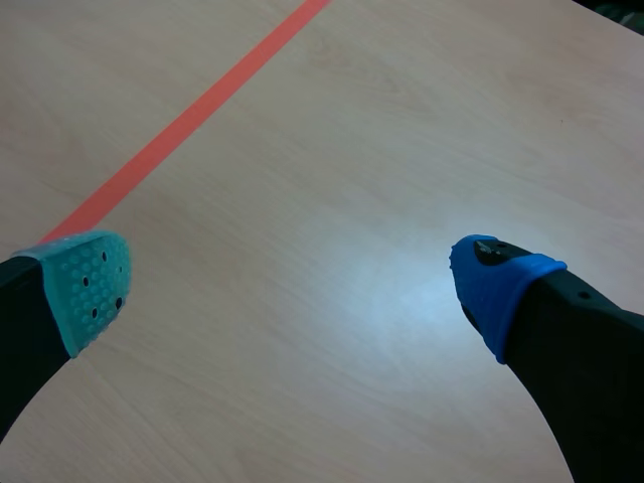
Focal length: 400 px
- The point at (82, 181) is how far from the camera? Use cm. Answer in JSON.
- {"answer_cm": 30}
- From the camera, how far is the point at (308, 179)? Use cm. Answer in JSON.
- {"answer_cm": 33}
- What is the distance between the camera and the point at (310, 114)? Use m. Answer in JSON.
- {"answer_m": 0.36}
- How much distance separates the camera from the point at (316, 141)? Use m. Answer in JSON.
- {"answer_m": 0.35}
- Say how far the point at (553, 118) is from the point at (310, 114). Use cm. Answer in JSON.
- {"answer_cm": 26}
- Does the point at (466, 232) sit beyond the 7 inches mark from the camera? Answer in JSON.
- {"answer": true}
